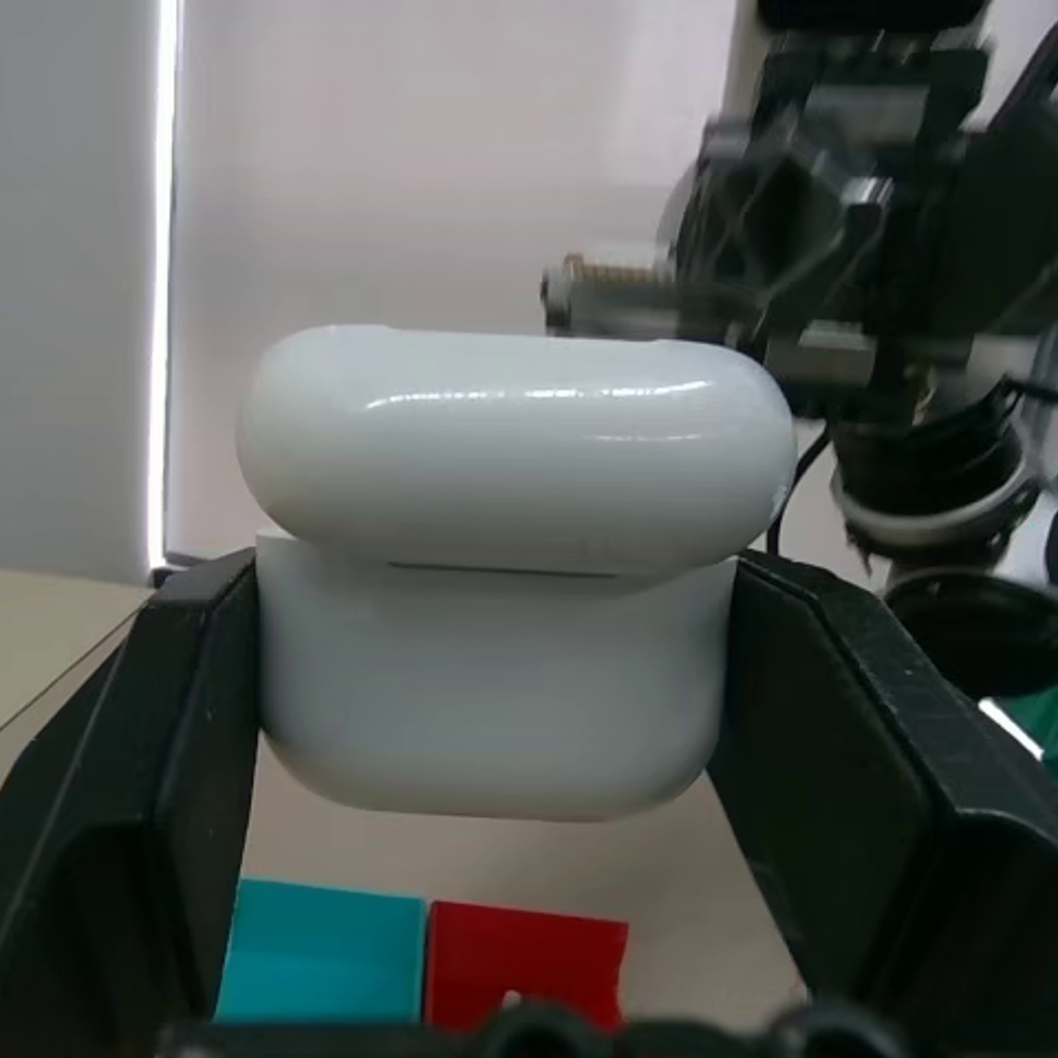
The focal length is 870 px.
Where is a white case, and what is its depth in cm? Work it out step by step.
Position in the image: (512, 583)
Endpoints: (495, 816), (523, 336)
Span in the image = √((523 - 495)² + (816 - 336)²) = 481 px
Real span ≈ 5.0 cm
Depth = focal length · real span / span in the image = 870 · 5.0 / 481 = 9.0 cm
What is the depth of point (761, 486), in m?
0.07
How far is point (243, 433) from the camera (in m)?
0.08
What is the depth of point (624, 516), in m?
0.08
